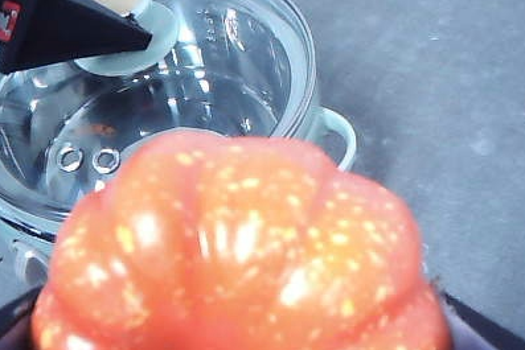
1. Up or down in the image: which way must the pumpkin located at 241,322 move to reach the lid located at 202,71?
up
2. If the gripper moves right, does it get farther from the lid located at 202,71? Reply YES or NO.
YES
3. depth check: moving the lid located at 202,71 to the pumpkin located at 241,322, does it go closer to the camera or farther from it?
closer
